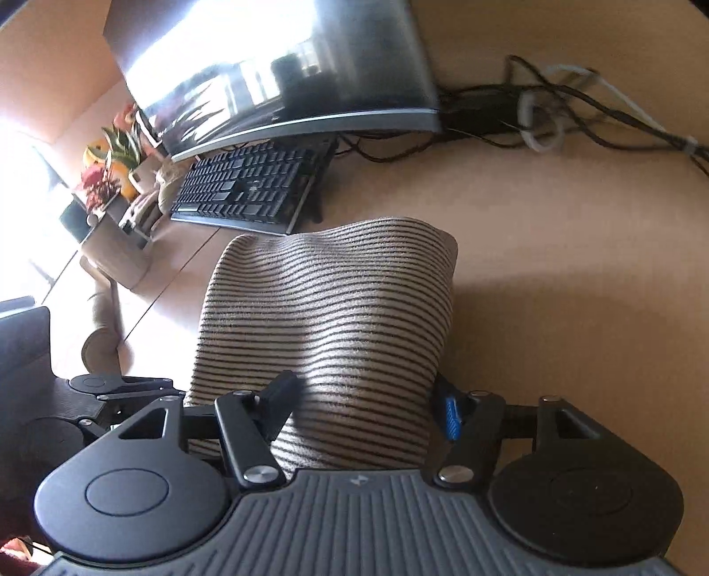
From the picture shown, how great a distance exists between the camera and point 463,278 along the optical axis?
216 mm

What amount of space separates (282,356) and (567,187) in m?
0.25

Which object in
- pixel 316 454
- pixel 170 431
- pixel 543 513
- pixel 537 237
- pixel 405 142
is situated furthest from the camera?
pixel 405 142

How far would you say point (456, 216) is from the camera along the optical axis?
254 millimetres

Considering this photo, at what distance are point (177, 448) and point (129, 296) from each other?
0.54 metres

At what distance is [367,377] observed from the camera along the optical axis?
0.12m

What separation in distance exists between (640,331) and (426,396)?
13.7 centimetres

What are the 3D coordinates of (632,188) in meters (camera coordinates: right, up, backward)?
(0.219, 0.092, -0.190)

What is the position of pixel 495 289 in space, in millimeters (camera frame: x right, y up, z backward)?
(85, 8, -200)

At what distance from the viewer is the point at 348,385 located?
0.391 ft

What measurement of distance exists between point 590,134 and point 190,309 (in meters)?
0.47

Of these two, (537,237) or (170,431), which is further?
(537,237)

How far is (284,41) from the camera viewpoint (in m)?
0.20

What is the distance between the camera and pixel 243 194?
0.40 m

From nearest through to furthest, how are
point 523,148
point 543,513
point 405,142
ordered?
1. point 543,513
2. point 523,148
3. point 405,142

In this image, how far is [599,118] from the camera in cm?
23.9

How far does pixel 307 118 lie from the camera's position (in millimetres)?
259

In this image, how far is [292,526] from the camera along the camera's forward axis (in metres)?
0.04

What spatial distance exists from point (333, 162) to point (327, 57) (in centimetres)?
20.4

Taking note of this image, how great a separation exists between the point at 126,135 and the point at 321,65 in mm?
1055

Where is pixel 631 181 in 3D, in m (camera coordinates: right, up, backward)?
(0.224, 0.100, -0.193)

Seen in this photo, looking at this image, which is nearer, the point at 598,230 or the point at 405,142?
the point at 598,230

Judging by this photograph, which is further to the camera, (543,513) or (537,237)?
(537,237)
